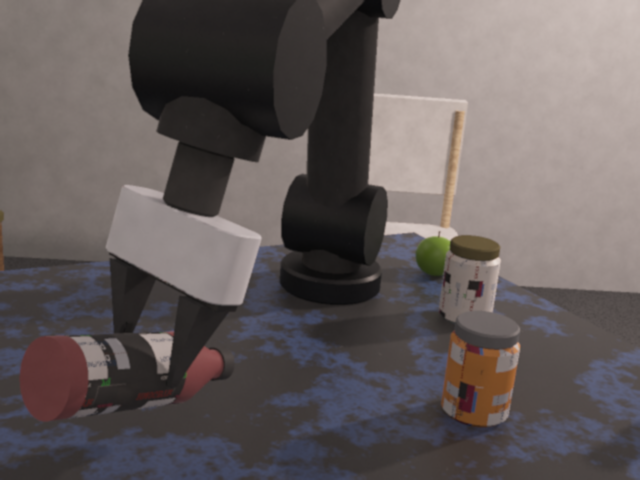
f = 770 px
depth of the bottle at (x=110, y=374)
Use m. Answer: 0.57 meters.
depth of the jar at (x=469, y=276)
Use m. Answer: 0.97 meters.
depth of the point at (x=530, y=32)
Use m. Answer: 2.97 meters.
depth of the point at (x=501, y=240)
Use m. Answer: 3.22 meters.
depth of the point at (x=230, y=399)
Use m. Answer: 0.77 meters.
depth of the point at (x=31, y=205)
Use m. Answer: 3.09 meters.
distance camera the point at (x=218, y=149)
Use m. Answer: 0.57 meters.
